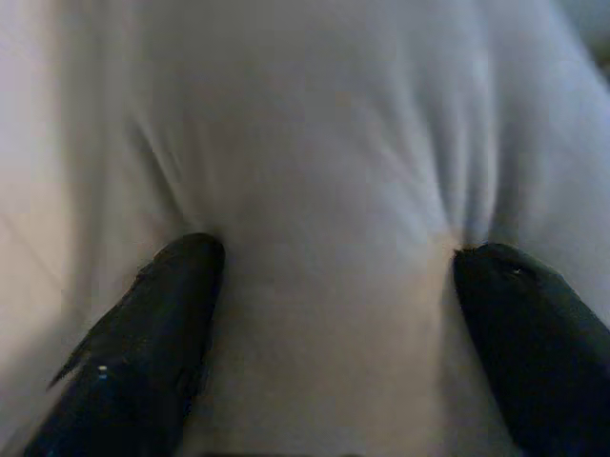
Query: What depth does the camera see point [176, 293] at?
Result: Close to 71 mm.
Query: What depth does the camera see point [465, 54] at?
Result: Close to 92 mm.
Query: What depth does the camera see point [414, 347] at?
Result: Close to 86 mm.
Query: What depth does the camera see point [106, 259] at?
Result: Close to 106 mm.
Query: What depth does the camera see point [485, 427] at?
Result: Close to 78 mm.
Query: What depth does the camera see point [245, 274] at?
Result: Close to 89 mm.
